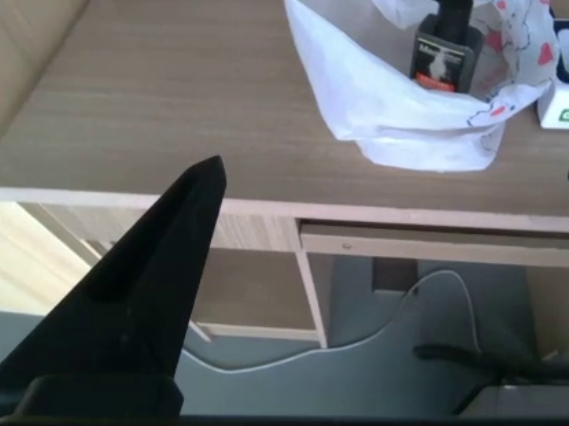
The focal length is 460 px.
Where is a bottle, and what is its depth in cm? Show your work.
Position in the image: (450, 41)
Endpoints: (417, 33), (480, 47)
Apparent size = sqrt((480 - 417)^2 + (47 - 33)^2) = 65 px
Actual size ≈ 6.1 cm
Distance = focal length * actual size / apparent size = 460 * 6.1 / 65 = 43.2 cm
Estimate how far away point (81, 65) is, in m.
0.556
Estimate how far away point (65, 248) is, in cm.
67.9
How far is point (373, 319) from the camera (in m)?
1.094
